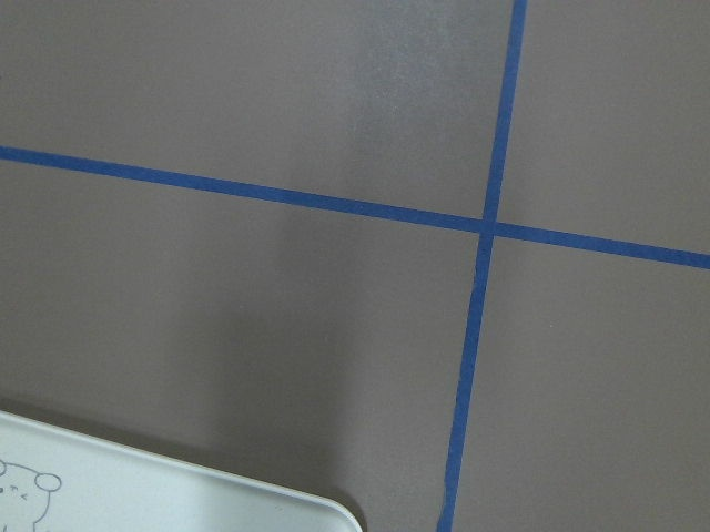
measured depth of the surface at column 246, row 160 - 37.3 centimeters
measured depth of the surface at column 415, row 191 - 36.7 centimeters
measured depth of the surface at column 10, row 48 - 38.6 centimeters
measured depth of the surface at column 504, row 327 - 35.8 centimeters
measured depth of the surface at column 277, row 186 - 37.1 centimeters
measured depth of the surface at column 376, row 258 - 36.5 centimeters
